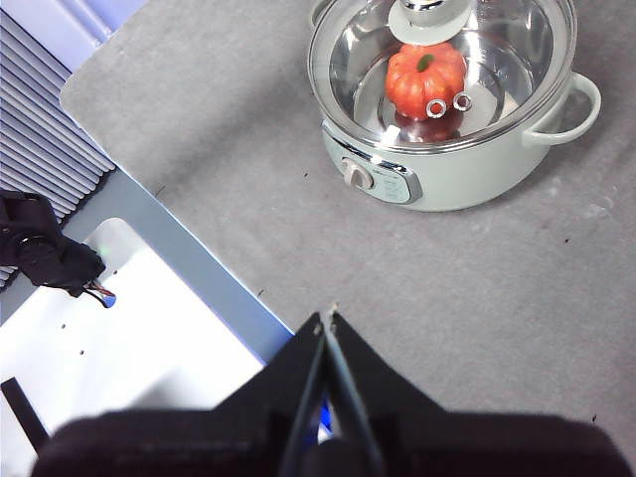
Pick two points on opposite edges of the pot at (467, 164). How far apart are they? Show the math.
True size ≈ 24.1 cm
Edge pixels: (319, 106), (601, 106)
Size in the image = 601 − 319 = 282 px
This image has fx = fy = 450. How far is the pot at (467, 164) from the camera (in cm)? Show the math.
Depth = focal length × true size / size in the image = 450 × 24.1 / 282 = 38.5 cm
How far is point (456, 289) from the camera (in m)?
0.460
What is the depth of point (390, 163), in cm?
40.3
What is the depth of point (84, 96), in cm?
72.8
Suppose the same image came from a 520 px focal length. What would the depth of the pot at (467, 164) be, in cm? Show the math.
Depth = focal length × true size / size in the image = 520 × 24.1 / 282 = 44.4 cm
